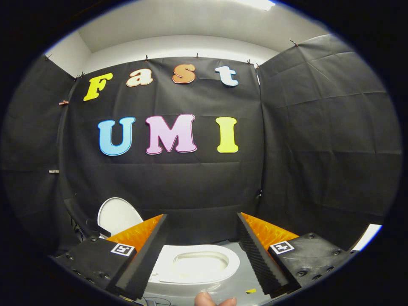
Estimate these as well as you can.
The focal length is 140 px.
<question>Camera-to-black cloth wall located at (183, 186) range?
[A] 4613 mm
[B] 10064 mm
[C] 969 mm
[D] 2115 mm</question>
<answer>[C]</answer>
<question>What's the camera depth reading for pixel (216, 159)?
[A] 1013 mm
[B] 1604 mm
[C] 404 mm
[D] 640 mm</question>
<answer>[A]</answer>
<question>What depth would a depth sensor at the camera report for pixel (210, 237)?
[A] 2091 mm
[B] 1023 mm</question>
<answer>[B]</answer>
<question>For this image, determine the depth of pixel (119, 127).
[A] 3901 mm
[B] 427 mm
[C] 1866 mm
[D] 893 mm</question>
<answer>[D]</answer>
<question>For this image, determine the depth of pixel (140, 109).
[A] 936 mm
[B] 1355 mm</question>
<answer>[A]</answer>
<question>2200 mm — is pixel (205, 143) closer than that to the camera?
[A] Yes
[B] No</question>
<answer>[A]</answer>
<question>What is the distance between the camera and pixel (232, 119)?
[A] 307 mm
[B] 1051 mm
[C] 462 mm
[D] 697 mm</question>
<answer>[B]</answer>
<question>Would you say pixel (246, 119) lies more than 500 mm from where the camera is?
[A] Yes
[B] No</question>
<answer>[A]</answer>
